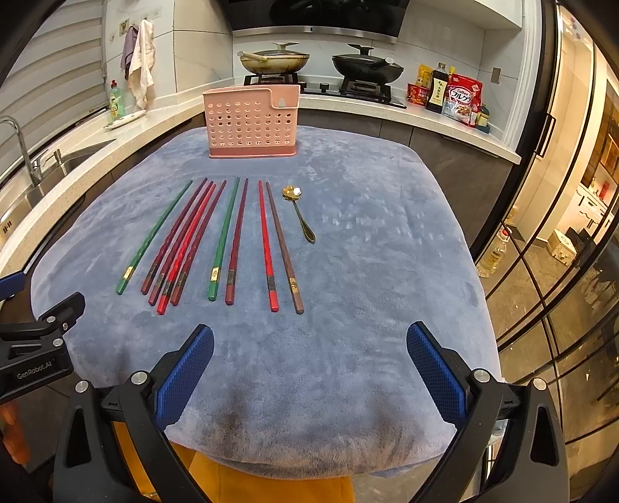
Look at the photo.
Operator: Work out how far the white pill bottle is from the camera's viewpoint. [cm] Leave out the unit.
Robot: can't see any white pill bottle
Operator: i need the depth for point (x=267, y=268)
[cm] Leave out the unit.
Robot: 25.5
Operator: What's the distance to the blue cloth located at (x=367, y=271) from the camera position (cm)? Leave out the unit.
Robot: 26.5
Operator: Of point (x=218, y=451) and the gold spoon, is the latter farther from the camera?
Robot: yes
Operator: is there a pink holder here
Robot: yes
